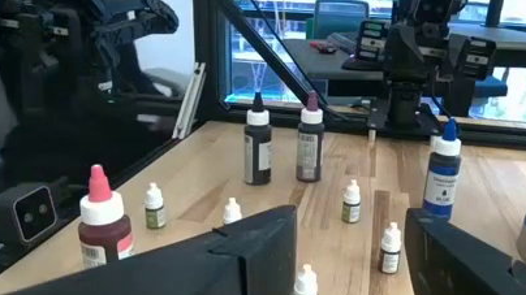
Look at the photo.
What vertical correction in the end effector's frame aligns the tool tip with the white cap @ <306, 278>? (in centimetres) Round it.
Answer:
down 14 cm
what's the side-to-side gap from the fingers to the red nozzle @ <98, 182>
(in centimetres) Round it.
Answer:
left 16 cm
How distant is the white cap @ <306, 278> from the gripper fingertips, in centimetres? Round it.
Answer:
~22 cm
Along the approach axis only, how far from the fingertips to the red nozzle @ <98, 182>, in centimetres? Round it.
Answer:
~17 cm
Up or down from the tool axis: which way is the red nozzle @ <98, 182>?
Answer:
down
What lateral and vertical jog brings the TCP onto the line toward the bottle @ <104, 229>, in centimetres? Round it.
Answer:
left 16 cm / down 10 cm
